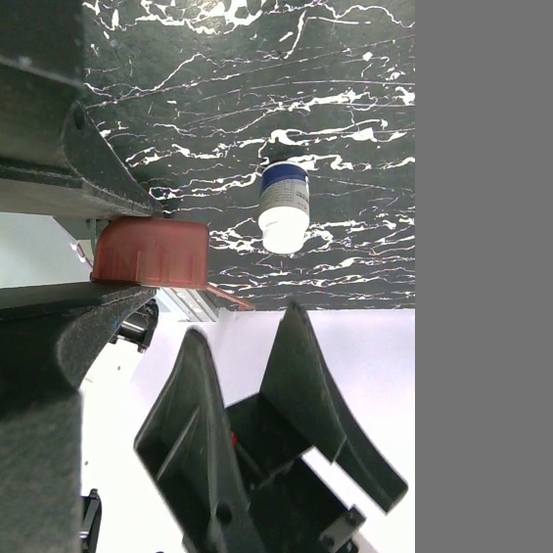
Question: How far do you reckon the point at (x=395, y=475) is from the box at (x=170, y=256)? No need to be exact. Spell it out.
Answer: twenty centimetres

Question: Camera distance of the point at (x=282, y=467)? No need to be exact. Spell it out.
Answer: twenty-three centimetres

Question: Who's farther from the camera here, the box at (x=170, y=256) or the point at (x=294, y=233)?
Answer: the point at (x=294, y=233)

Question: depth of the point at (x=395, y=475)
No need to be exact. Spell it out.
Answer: twenty-two centimetres

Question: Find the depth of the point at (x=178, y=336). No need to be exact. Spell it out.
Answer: eighty-six centimetres

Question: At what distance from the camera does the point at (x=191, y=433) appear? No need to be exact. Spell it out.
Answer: twenty centimetres

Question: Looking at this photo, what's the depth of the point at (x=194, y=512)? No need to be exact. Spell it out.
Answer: nineteen centimetres

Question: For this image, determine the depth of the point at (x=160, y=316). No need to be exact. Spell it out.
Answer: eighty-six centimetres

